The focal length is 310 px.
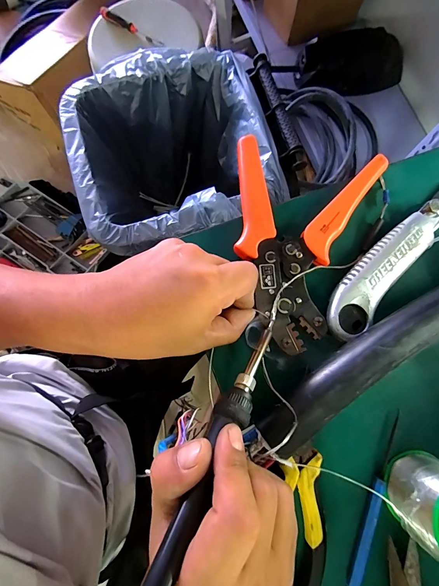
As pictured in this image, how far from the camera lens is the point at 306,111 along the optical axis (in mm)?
1083

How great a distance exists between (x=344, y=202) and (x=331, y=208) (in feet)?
0.043

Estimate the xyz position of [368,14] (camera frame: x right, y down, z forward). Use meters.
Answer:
(0.536, -0.998, 1.107)

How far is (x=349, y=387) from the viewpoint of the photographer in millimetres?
205

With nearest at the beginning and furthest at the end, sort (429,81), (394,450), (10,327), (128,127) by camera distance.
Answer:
(10,327), (394,450), (128,127), (429,81)

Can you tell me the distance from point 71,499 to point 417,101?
1.470 metres

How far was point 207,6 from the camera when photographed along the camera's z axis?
129.7 centimetres

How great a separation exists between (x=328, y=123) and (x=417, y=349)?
1.103m

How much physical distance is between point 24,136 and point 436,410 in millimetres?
1498

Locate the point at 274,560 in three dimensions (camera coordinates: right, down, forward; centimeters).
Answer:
(2.8, 13.7, 15.8)

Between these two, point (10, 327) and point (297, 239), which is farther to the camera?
point (297, 239)

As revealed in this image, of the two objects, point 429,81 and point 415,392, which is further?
point 429,81

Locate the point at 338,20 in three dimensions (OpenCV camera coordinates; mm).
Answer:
(426, -975, 1105)

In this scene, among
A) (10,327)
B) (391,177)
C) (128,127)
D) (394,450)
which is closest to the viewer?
(10,327)

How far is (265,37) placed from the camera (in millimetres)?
1105

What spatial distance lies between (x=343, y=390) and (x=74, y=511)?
0.896 feet

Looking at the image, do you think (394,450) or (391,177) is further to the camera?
(391,177)

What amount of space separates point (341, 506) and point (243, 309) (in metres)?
0.166

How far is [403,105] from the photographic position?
1.127m

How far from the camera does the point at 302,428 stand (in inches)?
8.10

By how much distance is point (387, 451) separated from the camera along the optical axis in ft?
0.779

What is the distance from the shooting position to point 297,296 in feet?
0.821

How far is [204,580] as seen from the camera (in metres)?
0.135
